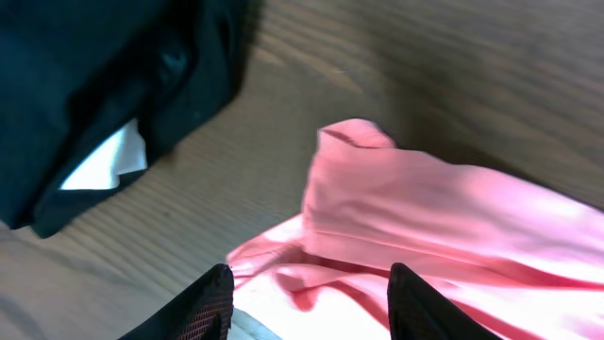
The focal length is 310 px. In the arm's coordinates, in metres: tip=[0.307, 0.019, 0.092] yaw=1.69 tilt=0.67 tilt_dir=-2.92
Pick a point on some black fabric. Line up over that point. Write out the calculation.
Black fabric: at (111, 61)
Going straight down, the gripper lands at: (315, 258)
Offset right in the picture ≈ -0.095 m
Offset up in the picture ≈ 0.094 m
Picture right, in the arm's axes = (cos(yaw), sin(yaw)) = (cos(1.69), sin(1.69)) = (-0.119, 0.993)
Picture up, in the arm's axes = (-sin(yaw), cos(yaw)) = (-0.993, -0.119)
Move = offset right × picture right + offset up × picture up = -0.095 × (-0.119, 0.993) + 0.094 × (-0.993, -0.119) = (-0.082, -0.106) m
Target = tip + move = (0.307, 0.019) + (-0.082, -0.106) = (0.225, -0.087) m
Distance to move = √((-0.082)² + (-0.106)²) = 0.134 m
Lined up to begin with (within 0.02 m)? 0.134 ≥ 0.02, so no
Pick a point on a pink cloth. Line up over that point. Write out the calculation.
Pink cloth: at (497, 240)
Going straight down, the gripper lands at: (315, 258)
Offset right in the picture ≈ 0.108 m
Offset up in the picture ≈ 0.011 m
Picture right, in the arm's axes = (cos(yaw), sin(yaw)) = (cos(1.69), sin(1.69)) = (-0.119, 0.993)
Picture up, in the arm's axes = (-sin(yaw), cos(yaw)) = (-0.993, -0.119)
Move = offset right × picture right + offset up × picture up = 0.108 × (-0.119, 0.993) + 0.011 × (-0.993, -0.119) = (-0.024, 0.106) m
Target = tip + move = (0.307, 0.019) + (-0.024, 0.106) = (0.283, 0.125) m
Distance to move = √((-0.024)² + 0.106²) = 0.109 m
Lined up to begin with (within 0.02 m)? 0.109 ≥ 0.02, so no
